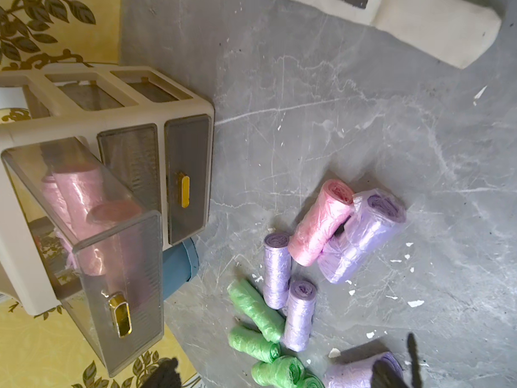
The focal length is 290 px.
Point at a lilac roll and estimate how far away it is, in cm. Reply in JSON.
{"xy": [375, 221], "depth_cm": 24.7}
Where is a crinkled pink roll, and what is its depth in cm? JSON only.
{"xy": [330, 209], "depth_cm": 27.7}
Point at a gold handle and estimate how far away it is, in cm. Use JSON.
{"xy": [119, 306], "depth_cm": 24.4}
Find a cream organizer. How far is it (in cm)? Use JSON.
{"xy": [60, 162], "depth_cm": 26.1}
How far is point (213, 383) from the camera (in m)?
0.753
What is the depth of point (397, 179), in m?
0.259
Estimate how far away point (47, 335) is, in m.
0.766
